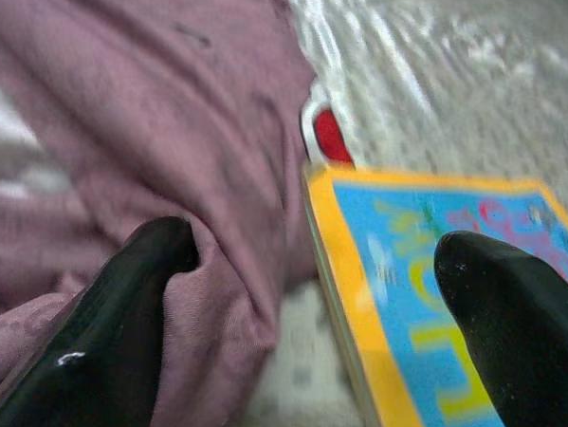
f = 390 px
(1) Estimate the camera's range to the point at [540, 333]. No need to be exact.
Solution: Approximately 6 centimeters.
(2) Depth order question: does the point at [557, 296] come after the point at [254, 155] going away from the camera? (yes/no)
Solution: No.
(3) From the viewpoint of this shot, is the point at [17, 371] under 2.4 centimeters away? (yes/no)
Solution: No.
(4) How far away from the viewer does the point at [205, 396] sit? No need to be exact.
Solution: Approximately 9 centimeters.
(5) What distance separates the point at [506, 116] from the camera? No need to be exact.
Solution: Approximately 36 centimeters.
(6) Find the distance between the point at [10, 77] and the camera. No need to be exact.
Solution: Approximately 14 centimeters.
